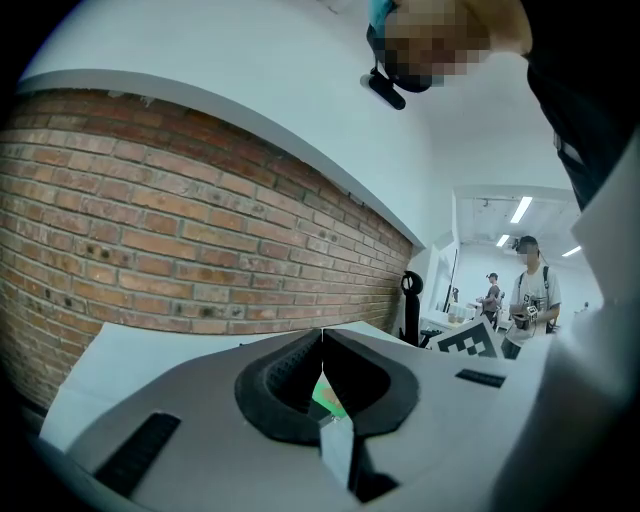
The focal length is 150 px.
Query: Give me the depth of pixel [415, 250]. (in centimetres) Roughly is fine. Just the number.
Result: 129
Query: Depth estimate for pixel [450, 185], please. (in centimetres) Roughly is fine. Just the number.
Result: 111
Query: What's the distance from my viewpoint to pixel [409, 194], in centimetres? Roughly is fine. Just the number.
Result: 86
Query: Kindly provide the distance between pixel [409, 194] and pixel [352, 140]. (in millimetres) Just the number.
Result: 581
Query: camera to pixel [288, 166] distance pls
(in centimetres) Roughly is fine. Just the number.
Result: 50
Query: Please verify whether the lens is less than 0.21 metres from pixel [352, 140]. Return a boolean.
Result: false
